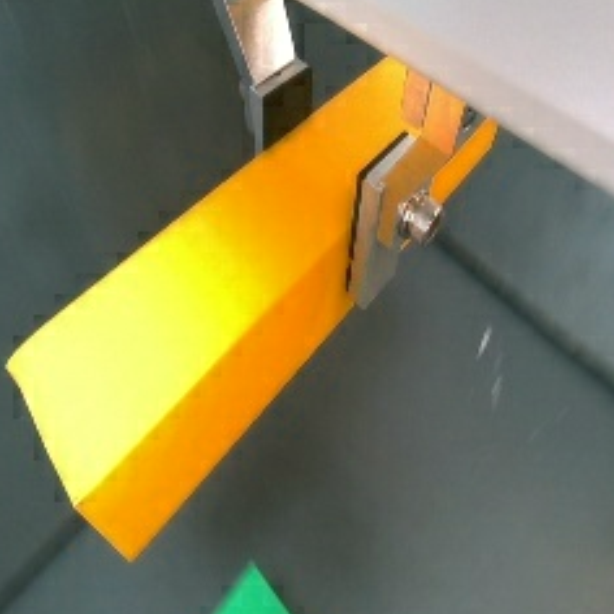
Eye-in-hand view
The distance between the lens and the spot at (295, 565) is 233mm.
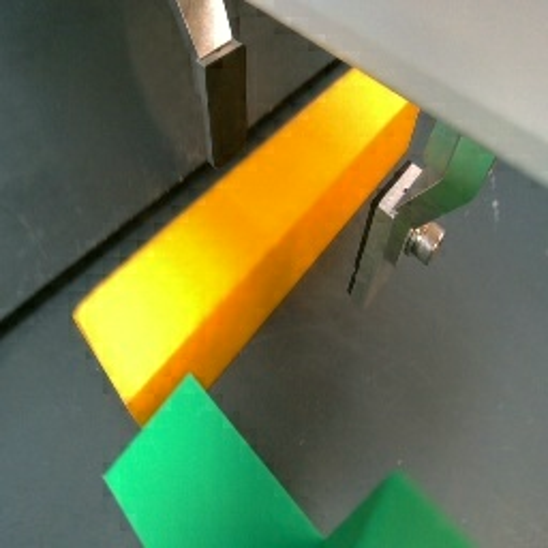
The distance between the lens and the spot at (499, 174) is 211mm.
